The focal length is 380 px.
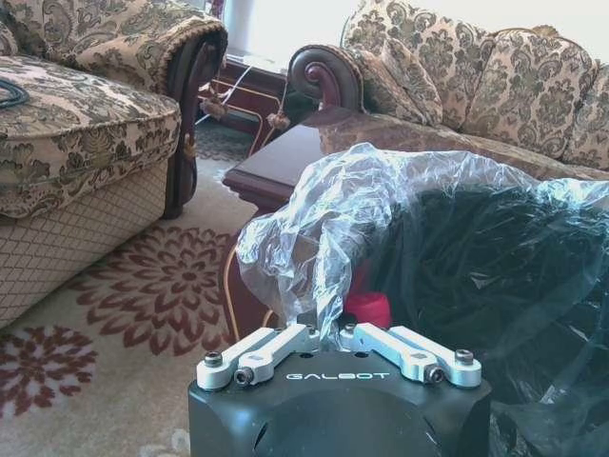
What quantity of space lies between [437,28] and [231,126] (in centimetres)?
136.0

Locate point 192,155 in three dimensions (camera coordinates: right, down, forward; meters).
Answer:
(-0.381, -0.264, 1.257)

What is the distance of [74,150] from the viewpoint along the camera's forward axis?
2.178 ft

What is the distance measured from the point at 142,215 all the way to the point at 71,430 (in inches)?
24.13

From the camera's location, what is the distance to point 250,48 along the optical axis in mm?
2341

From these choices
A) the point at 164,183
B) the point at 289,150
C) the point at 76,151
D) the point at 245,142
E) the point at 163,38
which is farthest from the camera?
the point at 245,142

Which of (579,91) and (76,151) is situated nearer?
(76,151)

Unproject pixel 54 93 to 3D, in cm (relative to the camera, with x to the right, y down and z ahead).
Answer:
(-49.2, -27.5, 72.5)

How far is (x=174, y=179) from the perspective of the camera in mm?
1215

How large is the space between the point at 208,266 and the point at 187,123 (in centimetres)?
44.7

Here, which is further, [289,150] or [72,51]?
[72,51]

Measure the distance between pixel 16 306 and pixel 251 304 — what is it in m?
0.509

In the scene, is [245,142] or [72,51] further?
[245,142]

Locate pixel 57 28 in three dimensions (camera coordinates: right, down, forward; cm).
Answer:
(-69.0, -57.3, 103.0)

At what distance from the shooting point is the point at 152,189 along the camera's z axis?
1.110 m

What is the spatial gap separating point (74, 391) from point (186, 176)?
0.755m

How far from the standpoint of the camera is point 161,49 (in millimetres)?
958

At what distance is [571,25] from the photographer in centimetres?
199.6

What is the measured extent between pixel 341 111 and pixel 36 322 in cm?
93.7

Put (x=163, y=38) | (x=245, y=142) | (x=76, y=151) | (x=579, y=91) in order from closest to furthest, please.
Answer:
(x=76, y=151), (x=163, y=38), (x=579, y=91), (x=245, y=142)

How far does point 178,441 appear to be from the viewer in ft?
2.163

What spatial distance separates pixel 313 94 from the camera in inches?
60.64

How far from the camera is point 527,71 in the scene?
187.6 cm
